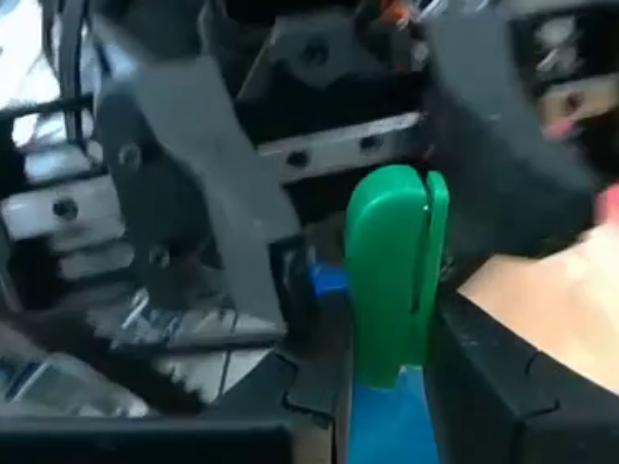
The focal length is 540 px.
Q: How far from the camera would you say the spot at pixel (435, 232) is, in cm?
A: Approximately 8.8 centimetres
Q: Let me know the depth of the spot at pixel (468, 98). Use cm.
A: Approximately 11.2 centimetres
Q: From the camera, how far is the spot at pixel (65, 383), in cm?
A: Approximately 339.8 centimetres
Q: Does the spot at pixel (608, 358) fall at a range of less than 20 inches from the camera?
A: Yes
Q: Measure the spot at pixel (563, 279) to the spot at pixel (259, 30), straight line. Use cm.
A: Approximately 39.2 centimetres
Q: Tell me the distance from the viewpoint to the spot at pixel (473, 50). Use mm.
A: Approximately 125 millimetres
